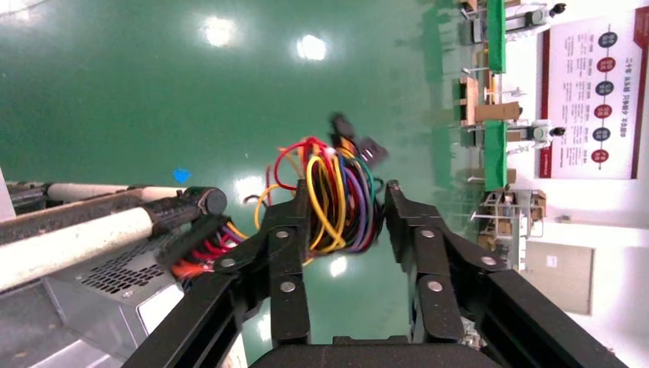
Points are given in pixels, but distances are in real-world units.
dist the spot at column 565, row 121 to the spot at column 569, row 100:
0.23 m
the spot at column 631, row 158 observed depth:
3.54 m
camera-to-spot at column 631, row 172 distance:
3.57 m
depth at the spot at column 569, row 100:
3.63 m
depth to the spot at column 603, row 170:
3.68 m
